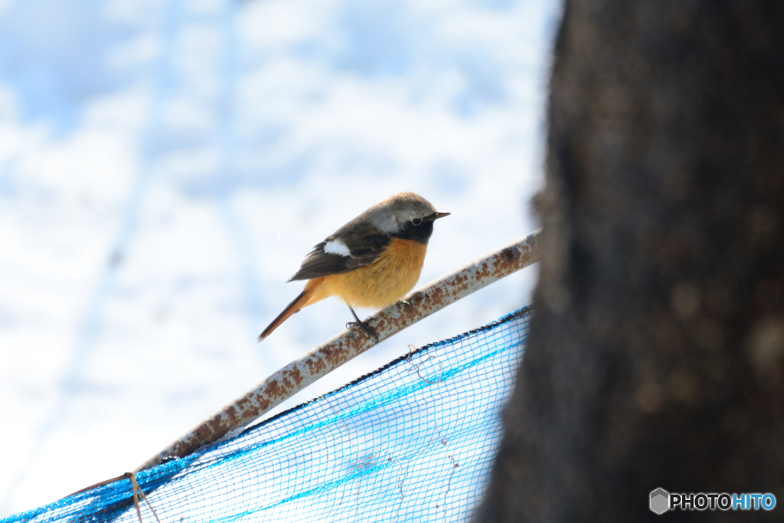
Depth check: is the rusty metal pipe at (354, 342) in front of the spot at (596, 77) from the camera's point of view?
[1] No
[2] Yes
[1] No
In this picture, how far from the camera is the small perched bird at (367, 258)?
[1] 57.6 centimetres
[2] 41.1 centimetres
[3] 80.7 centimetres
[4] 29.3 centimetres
[1] 57.6 centimetres
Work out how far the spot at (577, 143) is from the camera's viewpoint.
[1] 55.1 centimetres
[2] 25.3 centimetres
[2] 25.3 centimetres
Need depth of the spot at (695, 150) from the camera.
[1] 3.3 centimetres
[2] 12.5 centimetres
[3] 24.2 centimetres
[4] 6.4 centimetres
[3] 24.2 centimetres
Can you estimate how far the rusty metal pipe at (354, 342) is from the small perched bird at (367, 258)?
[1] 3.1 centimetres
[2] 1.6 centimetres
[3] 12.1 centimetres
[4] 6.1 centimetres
[3] 12.1 centimetres
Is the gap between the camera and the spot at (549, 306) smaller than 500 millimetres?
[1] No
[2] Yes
[2] Yes
